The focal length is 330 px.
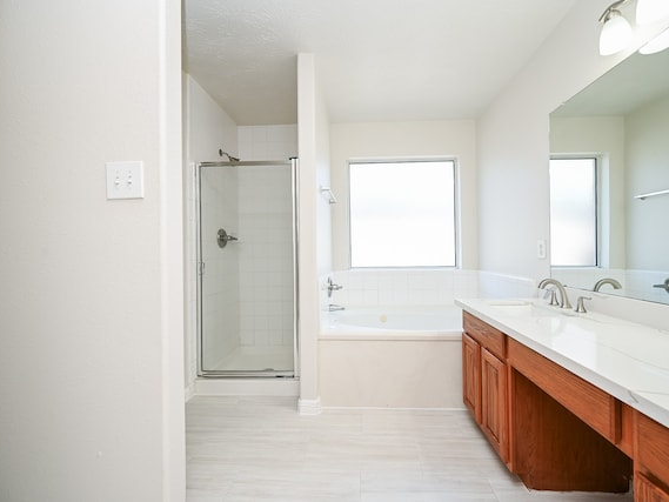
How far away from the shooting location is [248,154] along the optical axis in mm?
3625

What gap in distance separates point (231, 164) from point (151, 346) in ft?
6.51

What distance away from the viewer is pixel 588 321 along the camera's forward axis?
1.45 metres

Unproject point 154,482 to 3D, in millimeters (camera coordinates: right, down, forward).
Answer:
(-593, 769, 1134)

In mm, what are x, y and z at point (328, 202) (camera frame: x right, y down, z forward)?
(-47, -456, 3156)

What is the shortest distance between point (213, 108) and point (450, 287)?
2.85 m

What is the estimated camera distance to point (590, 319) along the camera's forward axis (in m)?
1.50

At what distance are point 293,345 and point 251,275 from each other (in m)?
0.79

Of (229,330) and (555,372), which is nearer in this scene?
(555,372)

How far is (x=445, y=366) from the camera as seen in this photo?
2.26 meters

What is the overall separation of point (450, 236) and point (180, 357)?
2994mm

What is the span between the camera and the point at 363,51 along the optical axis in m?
2.23

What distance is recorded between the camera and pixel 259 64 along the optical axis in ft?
8.00

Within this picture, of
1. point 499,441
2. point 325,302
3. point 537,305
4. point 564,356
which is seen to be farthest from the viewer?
point 325,302

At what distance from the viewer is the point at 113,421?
116cm

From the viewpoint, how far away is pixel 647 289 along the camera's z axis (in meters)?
1.35

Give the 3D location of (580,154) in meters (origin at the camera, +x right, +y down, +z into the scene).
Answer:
(1.32, -0.52, 1.73)

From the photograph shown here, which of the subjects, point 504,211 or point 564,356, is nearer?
point 564,356

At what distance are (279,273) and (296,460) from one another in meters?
1.52

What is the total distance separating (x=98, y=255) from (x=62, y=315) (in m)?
0.24

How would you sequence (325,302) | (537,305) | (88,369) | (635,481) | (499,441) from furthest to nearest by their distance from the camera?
1. (325,302)
2. (537,305)
3. (499,441)
4. (88,369)
5. (635,481)

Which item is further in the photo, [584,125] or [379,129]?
[379,129]

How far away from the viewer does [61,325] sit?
1.19m
